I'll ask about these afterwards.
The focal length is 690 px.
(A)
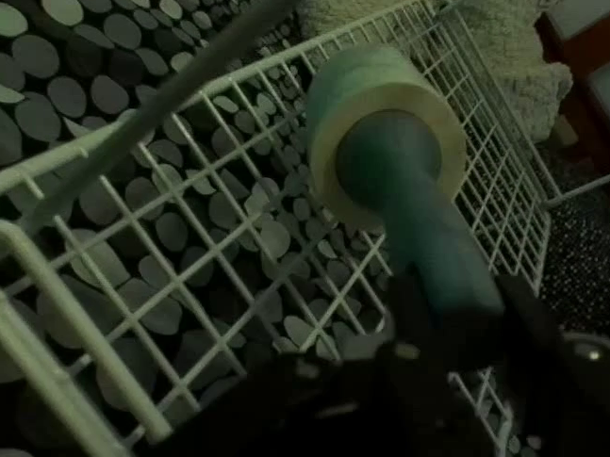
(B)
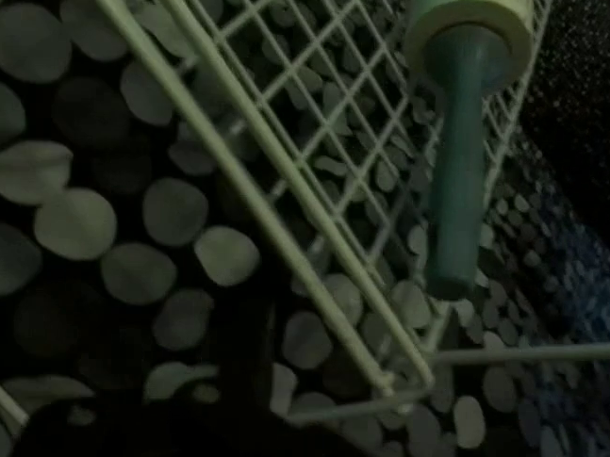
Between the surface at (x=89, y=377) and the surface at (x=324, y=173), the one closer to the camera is the surface at (x=89, y=377).
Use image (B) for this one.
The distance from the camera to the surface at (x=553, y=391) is 74.8 centimeters.
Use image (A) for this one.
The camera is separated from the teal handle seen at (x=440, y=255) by 16.5 centimeters.
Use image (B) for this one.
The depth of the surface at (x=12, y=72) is 36.1 centimeters.
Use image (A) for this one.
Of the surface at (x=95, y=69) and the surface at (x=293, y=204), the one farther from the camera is the surface at (x=293, y=204).
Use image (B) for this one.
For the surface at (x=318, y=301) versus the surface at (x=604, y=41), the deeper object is the surface at (x=604, y=41).
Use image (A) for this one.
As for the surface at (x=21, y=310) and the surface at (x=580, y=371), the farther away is the surface at (x=21, y=310).
